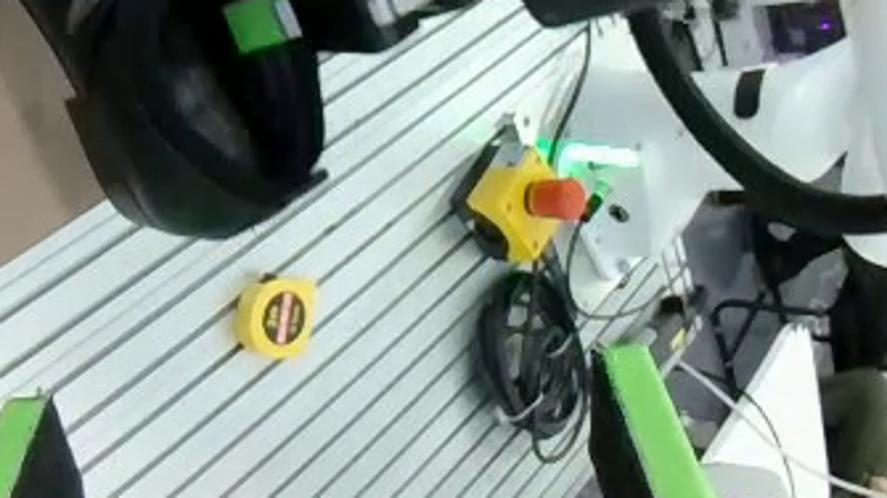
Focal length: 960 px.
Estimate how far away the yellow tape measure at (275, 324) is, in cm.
70.2
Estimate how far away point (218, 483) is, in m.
0.676
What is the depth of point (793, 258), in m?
2.910
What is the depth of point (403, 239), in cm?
80.3
